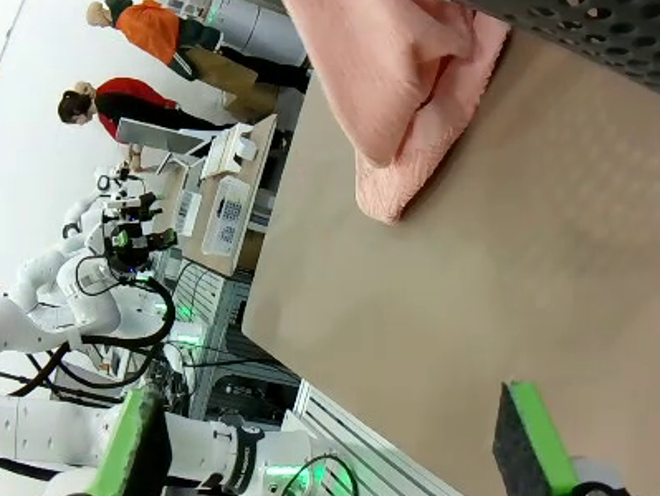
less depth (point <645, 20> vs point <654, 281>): point <645, 20>
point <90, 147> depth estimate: 3990 mm
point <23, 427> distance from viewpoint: 866 mm
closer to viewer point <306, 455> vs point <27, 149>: point <306, 455>
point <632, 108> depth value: 437 mm
